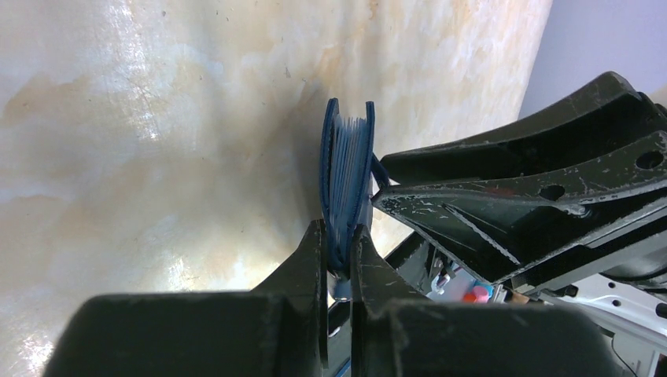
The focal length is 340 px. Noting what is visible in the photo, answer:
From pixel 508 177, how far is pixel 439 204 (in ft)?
0.156

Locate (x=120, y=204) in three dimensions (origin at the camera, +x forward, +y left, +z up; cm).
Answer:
(11.1, 7.2, -0.5)

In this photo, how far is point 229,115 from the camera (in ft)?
0.439

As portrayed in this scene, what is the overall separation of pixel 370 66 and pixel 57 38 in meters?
0.149

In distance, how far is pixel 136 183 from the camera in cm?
11.3

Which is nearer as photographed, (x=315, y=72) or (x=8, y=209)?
(x=8, y=209)

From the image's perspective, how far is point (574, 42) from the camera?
574 millimetres

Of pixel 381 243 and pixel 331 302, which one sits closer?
pixel 331 302

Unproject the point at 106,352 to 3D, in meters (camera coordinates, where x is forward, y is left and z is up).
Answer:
(0.030, 0.021, -0.015)

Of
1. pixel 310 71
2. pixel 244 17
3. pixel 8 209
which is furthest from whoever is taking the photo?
pixel 310 71

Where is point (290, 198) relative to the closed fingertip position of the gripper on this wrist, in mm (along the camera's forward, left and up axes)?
(31, 26, 14)

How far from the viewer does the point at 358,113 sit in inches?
8.05

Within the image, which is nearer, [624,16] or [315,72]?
[315,72]

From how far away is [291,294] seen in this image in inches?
2.90

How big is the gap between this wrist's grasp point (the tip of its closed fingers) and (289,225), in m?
0.047

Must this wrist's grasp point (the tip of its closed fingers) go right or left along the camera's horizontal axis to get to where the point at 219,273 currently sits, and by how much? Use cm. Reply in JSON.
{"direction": "left", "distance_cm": 5.6}

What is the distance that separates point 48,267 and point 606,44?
74.3 centimetres

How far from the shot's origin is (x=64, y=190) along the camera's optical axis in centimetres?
9.8

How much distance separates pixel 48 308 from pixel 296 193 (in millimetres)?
110

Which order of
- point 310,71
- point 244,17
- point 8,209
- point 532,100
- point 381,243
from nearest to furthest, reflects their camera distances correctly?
point 8,209, point 244,17, point 310,71, point 381,243, point 532,100

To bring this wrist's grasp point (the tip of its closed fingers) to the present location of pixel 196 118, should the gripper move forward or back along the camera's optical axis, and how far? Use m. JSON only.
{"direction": "back", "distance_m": 0.026}

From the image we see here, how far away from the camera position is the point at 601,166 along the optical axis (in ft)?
0.439

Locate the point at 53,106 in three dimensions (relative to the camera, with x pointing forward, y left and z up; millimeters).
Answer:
(89, 76, 22)

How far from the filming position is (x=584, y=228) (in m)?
0.143

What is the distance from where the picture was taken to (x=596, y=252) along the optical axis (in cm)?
15.3

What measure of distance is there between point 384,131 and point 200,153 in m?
0.140

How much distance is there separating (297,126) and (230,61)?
0.159ft
